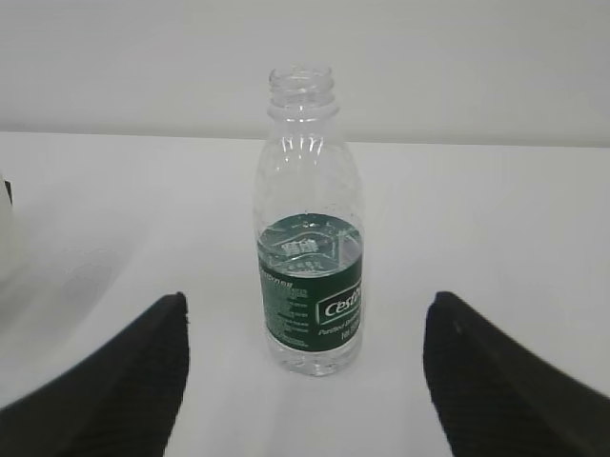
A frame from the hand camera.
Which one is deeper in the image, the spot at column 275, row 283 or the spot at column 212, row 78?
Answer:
The spot at column 212, row 78
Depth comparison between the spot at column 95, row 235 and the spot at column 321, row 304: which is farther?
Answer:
The spot at column 95, row 235
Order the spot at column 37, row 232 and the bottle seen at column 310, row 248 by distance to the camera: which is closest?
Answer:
The bottle seen at column 310, row 248
